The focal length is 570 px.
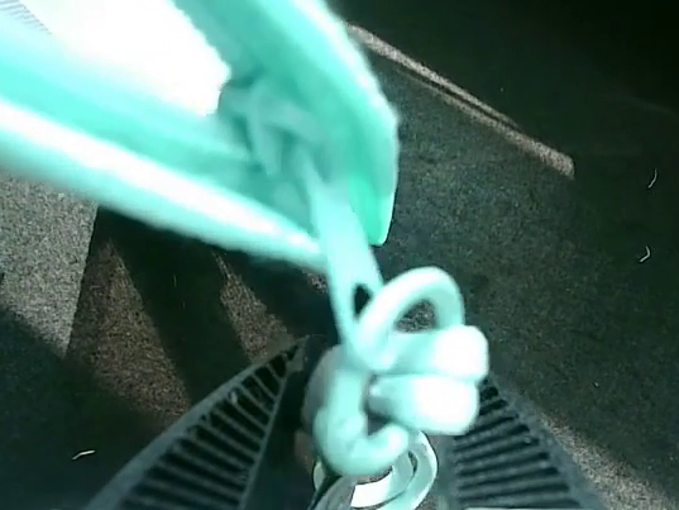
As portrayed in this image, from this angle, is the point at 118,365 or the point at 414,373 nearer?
the point at 414,373

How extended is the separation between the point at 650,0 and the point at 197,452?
0.341m

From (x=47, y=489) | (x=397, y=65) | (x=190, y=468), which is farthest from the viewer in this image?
(x=397, y=65)

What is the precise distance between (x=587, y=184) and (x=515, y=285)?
66 mm

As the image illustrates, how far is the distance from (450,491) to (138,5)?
11.05 inches

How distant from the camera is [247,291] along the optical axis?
24.7 centimetres

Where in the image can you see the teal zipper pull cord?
[387,362]

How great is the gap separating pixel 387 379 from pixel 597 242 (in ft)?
0.654

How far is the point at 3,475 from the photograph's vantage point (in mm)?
218

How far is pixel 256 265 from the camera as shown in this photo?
0.251 metres

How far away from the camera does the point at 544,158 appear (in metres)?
0.277

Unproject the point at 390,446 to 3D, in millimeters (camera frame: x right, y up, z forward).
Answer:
(9, -34, 100)

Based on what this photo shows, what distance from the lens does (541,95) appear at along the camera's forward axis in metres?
0.291

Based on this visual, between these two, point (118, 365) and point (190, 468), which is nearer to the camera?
point (190, 468)

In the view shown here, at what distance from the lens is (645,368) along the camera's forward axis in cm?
24.2

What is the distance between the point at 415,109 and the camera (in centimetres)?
28.4

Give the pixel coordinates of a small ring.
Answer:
(387, 484)

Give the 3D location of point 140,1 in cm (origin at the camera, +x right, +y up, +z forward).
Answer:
(-9.7, 12.3, 28.9)

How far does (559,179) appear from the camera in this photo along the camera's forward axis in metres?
0.274
